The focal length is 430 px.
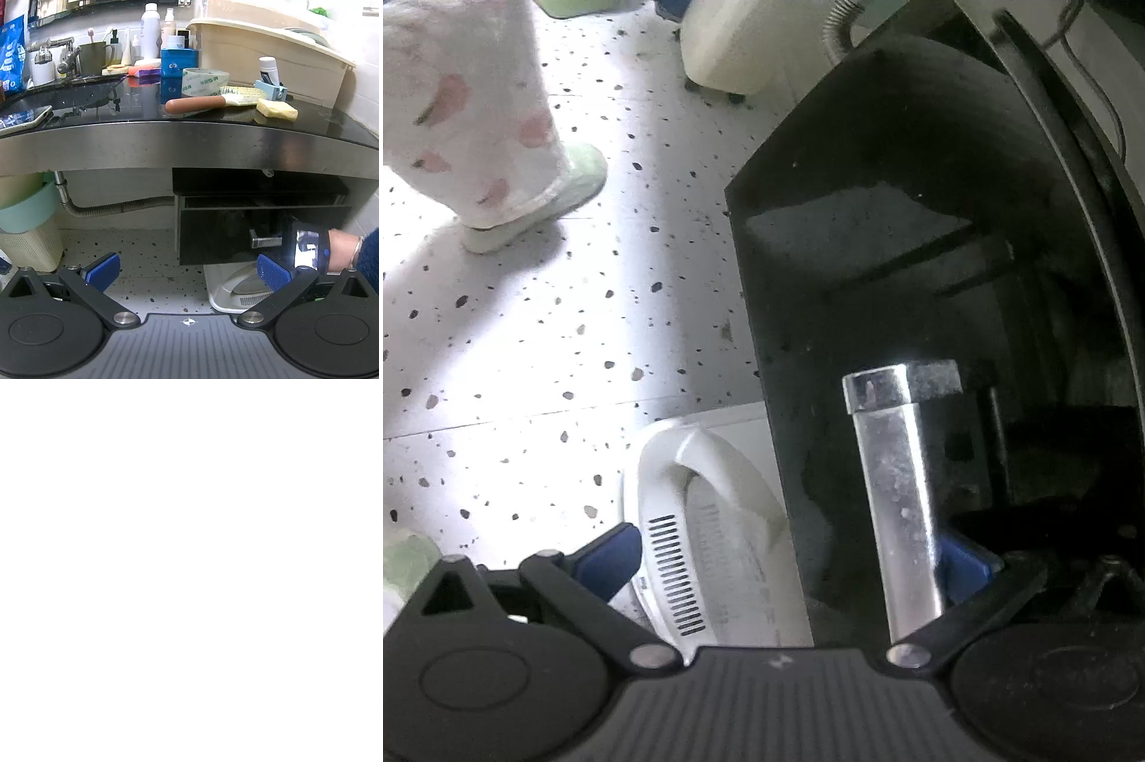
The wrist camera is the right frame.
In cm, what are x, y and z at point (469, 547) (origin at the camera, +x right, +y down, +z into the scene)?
(-31.8, 16.8, 36.3)

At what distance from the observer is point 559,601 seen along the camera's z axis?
0.066m

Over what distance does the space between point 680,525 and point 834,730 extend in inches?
14.01

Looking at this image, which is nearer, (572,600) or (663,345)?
(572,600)

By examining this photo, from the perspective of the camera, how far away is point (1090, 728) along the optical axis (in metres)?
0.028

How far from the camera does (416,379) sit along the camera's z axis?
37.2cm

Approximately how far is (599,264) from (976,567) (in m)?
0.531

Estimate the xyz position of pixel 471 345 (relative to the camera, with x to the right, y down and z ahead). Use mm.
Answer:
(-330, -48, 413)

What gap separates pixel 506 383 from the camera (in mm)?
425

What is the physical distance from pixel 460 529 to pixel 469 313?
0.241 m

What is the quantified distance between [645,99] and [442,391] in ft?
1.796

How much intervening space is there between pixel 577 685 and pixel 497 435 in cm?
45.1

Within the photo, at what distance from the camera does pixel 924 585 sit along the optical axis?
0.102 meters

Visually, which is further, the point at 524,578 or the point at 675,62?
the point at 675,62

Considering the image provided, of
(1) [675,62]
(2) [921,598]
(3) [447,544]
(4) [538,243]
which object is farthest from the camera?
(1) [675,62]

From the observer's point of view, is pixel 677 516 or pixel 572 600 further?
pixel 677 516

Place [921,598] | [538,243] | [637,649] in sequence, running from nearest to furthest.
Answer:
[637,649]
[921,598]
[538,243]

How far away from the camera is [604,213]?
527mm

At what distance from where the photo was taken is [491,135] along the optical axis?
0.817 ft

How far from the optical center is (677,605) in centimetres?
35.7

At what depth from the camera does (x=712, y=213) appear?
0.608 metres

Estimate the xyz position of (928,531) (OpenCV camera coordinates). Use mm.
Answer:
(43, 39, 104)

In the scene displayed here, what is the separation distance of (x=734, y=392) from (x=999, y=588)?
0.497 meters
